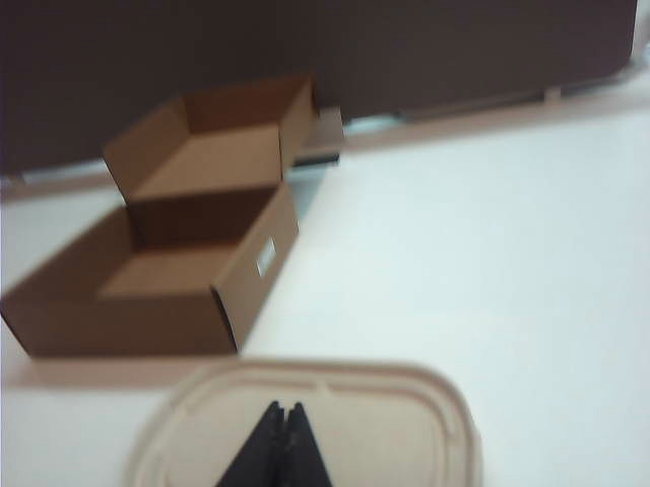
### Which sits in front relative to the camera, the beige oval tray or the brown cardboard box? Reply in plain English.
The beige oval tray sits closer.

